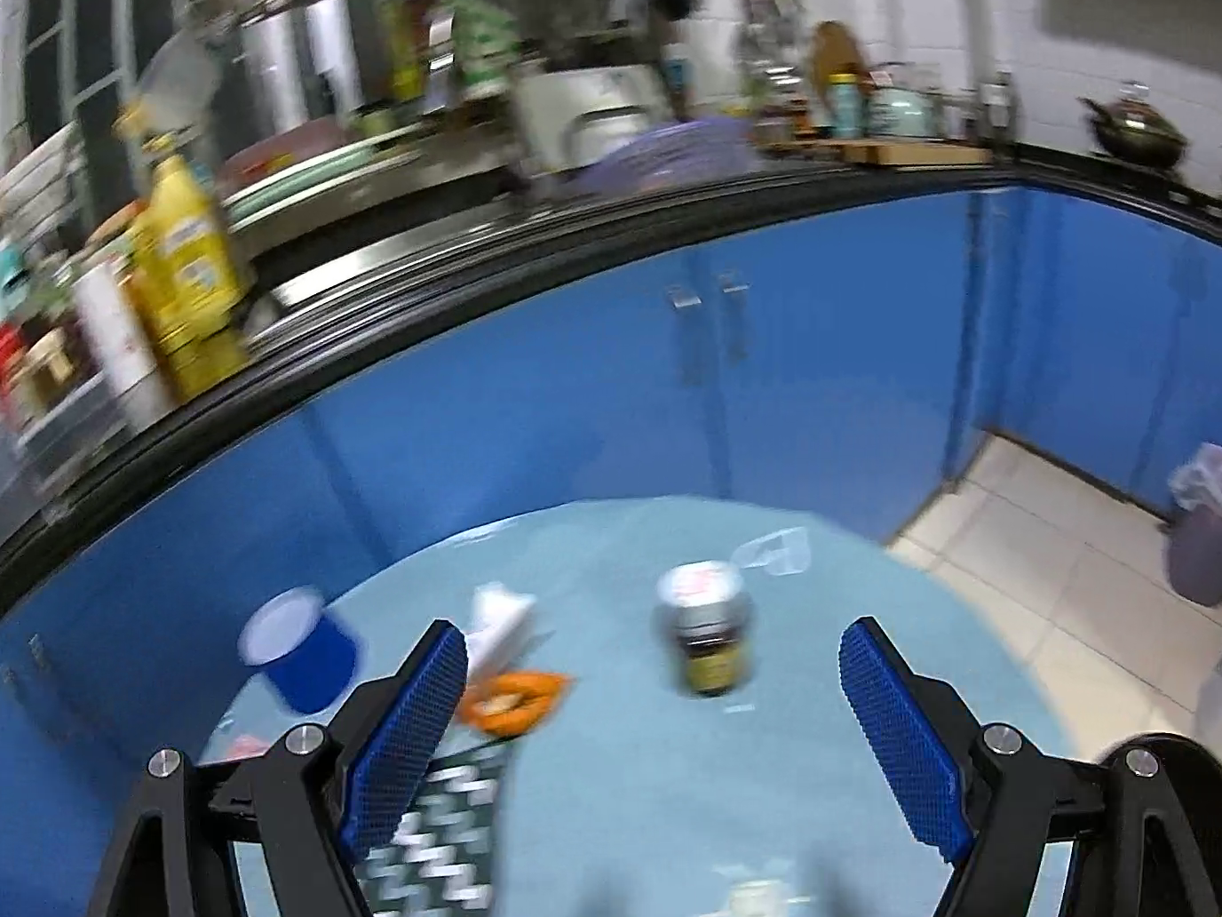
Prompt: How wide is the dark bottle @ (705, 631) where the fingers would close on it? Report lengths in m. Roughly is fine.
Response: About 0.04 m across.

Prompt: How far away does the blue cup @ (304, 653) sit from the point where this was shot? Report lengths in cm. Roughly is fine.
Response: That's 28 cm.

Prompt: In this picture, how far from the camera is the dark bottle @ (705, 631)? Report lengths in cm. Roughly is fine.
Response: Estimated at 26 cm.

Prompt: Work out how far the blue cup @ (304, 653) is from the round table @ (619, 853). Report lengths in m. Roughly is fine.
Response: ~0.23 m

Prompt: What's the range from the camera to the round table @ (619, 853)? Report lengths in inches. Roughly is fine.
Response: Close to 9 in.

